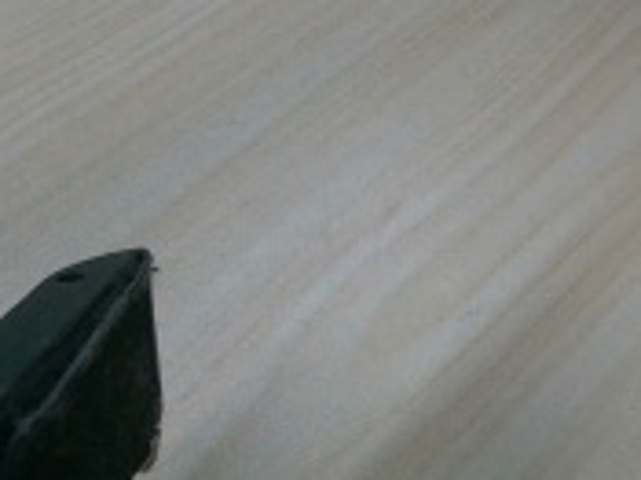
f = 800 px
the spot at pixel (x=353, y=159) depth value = 14.7 centimetres
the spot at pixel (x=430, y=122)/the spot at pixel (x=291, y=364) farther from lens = the spot at pixel (x=430, y=122)
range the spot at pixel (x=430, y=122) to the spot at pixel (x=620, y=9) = 5.7 centimetres
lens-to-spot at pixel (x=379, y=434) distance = 12.4 centimetres
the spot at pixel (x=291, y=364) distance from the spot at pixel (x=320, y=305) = 1.1 centimetres
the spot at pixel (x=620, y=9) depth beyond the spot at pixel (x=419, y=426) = 4.6 centimetres
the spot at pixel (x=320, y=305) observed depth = 13.3 centimetres
